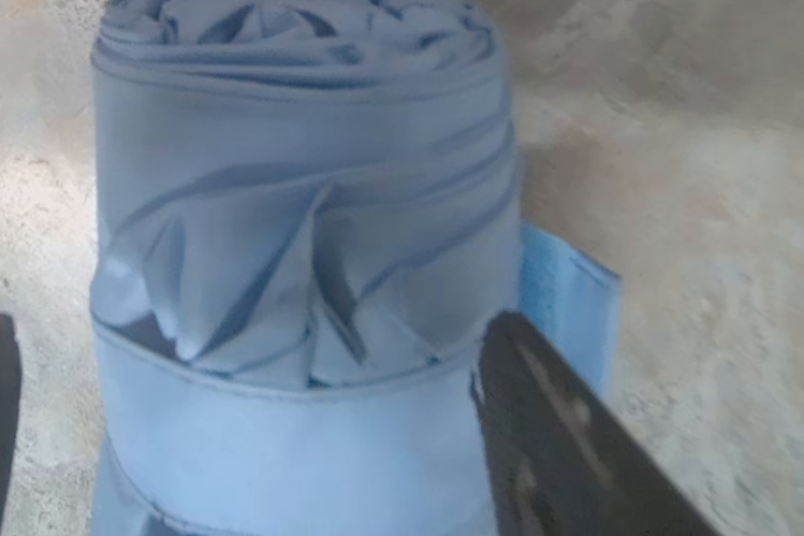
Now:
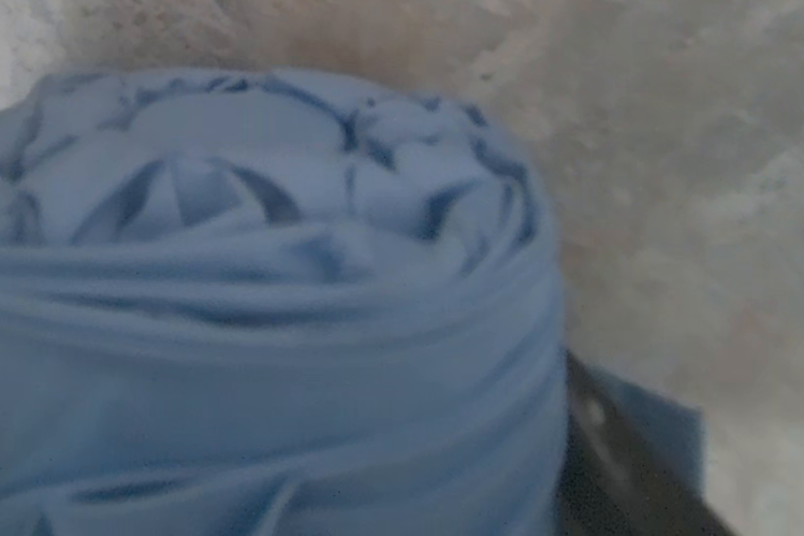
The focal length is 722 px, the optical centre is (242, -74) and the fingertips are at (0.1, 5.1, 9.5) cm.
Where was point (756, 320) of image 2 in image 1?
[577, 131]
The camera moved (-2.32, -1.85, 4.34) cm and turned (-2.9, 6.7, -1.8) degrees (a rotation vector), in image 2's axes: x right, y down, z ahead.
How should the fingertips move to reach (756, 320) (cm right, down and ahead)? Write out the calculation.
Same point in image 1: (577, 131)
Lens distortion: small
With the camera's turn undone = (577, 131) rotated by (2.9, -6.7, 1.8) degrees = (470, 92)
Disparity in x = 470 - 756 = -286 px
Pixels from centre = 470 - 242 = 228 px
Depth = (focal length × move right - pixels from centre × move ahead) / disparity = (722 × (-2.32) - 228 × 4.34) / (-286) = (-1675.04 - 989.52) / (-286) = -2664.56 / (-286) = 9.3 cm
Right of the camera ≈ 6.7 cm
Down from the camera ≈ 4.7 cm
From the fingertips = (right, down, depth) - fingertips = (6.7, 4.7, 9.3) - (0.1, 5.1, 9.5) = (6.6, -0.4, -0.2) cm
Between the fingers? no
